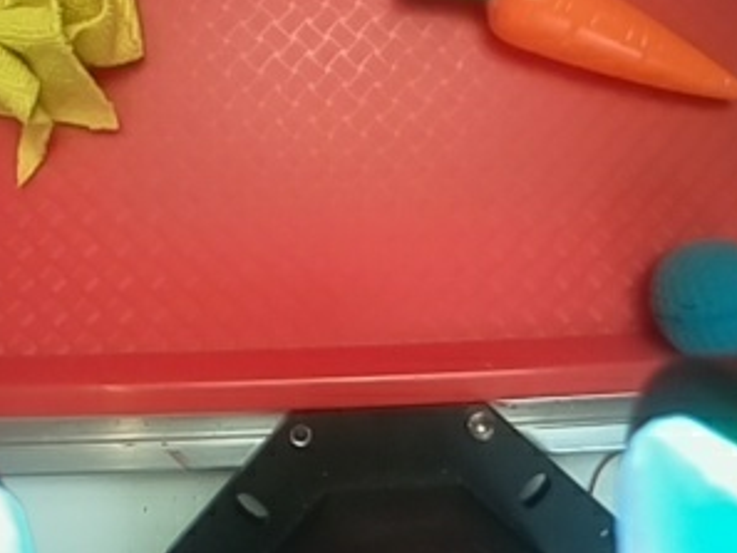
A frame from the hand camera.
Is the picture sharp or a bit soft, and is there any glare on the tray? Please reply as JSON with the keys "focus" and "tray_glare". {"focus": "a bit soft", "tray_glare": true}
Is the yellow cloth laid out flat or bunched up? Bunched up
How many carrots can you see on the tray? There is one carrot on the tray.
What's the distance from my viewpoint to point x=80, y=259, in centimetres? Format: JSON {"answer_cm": 30}
